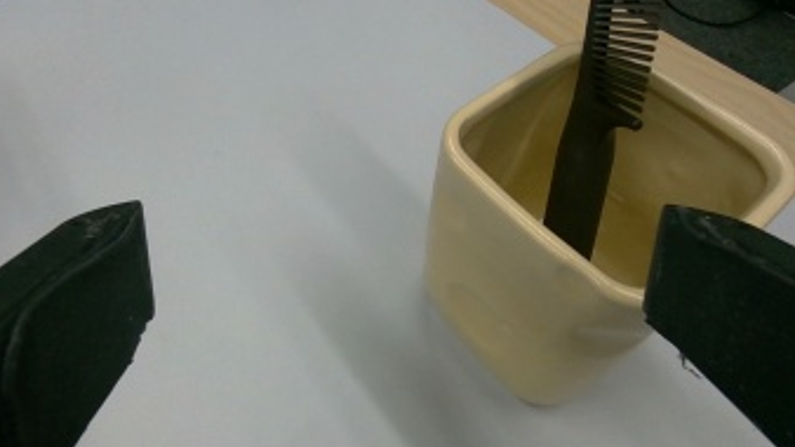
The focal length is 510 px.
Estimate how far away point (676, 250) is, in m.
0.082
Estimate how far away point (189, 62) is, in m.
0.351
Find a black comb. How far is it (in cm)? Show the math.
Position in the image: (615, 57)
Edge pixels: (580, 69), (644, 84)
Size in the image = √((644 − 580)² + (84 − 69)²) = 66 px
Real size ≈ 1.9 cm
Distance = focal length × real size / size in the image = 510 × 1.9 / 66 = 14.7 cm
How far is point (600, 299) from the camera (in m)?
0.128
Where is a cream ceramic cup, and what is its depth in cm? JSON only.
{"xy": [563, 269], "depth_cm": 13.1}
